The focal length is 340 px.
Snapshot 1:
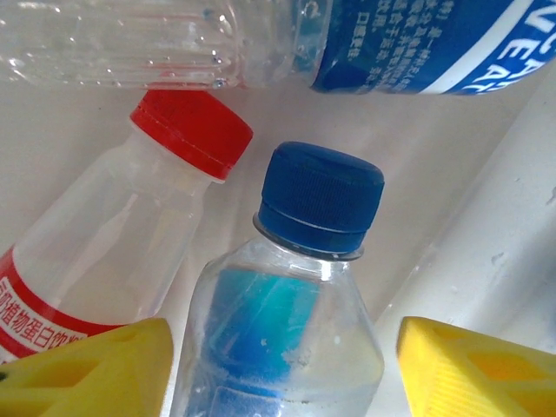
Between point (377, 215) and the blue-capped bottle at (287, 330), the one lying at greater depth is point (377, 215).
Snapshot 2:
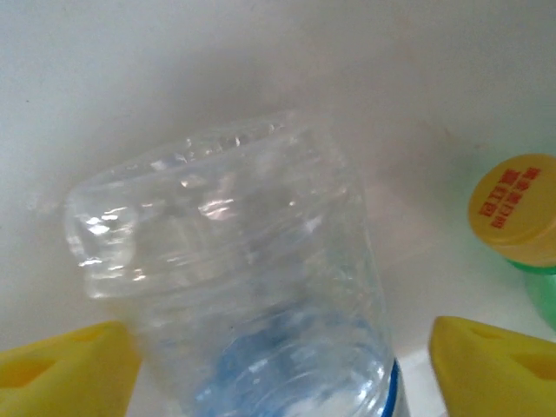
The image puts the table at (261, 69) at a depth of 10.2 cm.
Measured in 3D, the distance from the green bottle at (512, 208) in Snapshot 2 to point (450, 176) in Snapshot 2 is 3.4 cm.
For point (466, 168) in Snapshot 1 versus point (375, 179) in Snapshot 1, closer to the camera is point (375, 179) in Snapshot 1.
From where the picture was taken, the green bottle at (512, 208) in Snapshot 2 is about 9.3 cm away.
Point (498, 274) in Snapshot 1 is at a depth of 13.9 cm.
